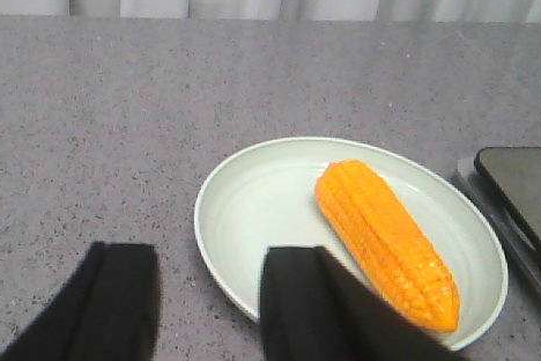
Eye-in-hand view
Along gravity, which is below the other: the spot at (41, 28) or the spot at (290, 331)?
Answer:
spot at (41, 28)
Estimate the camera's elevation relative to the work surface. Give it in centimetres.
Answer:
27.8
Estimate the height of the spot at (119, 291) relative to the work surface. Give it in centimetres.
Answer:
20.3
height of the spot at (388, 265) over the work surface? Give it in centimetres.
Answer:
3.4
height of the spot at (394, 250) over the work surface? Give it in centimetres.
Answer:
4.1
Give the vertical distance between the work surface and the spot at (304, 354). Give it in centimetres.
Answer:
20.5
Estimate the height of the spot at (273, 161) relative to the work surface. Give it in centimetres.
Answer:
1.6
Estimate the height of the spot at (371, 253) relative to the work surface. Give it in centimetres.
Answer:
3.0
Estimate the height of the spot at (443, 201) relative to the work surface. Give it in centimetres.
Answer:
1.7
